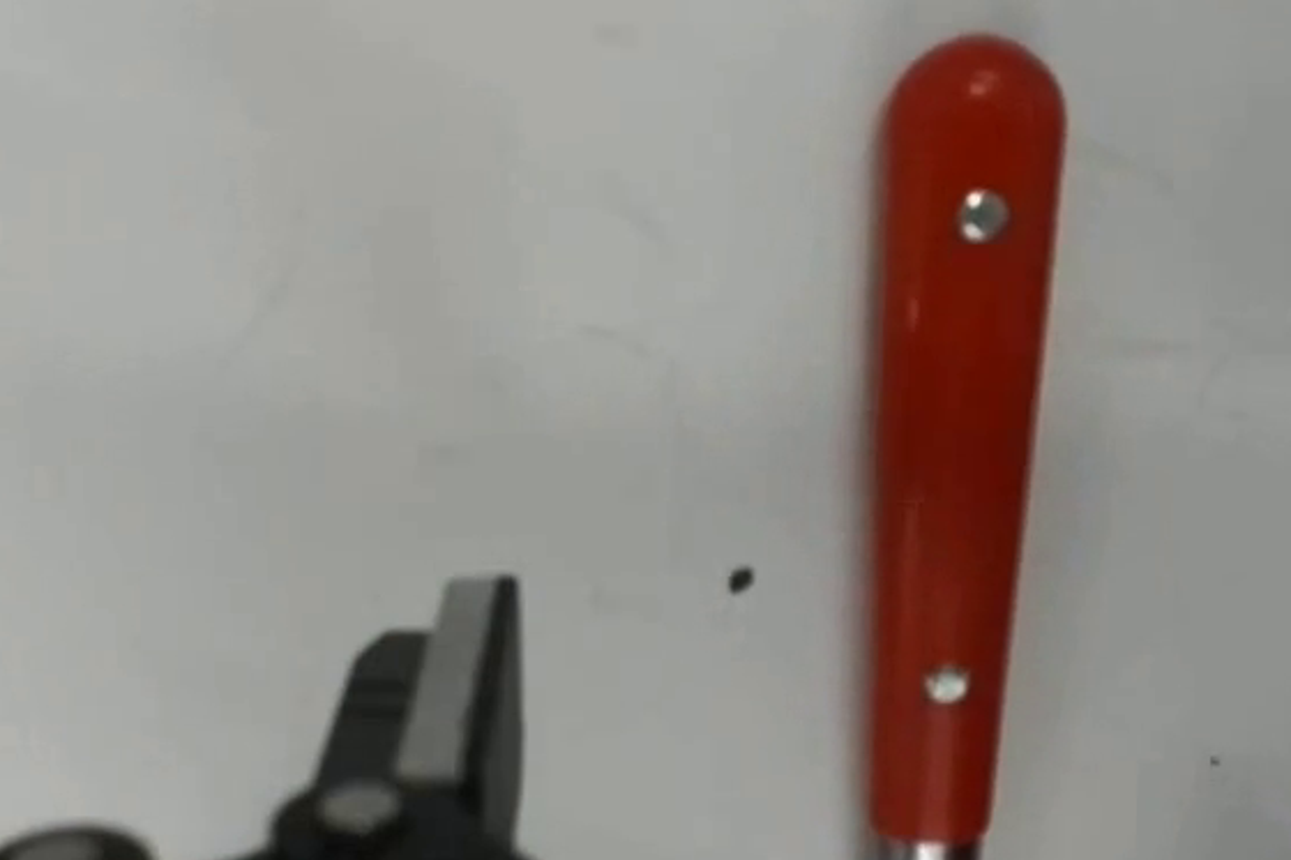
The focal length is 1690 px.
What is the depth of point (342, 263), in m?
0.176
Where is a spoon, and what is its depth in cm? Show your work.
Pixel: (957, 450)
Edge pixels: (868, 527), (1022, 539)
Apparent span = sqrt((1022 - 868)**2 + (539 - 527)**2) = 154 px
Actual span ~ 1.6 cm
Distance from the camera = focal length * actual span / apparent span = 1690 * 1.6 / 154 = 17.6 cm
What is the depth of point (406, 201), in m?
0.174
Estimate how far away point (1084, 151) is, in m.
0.173
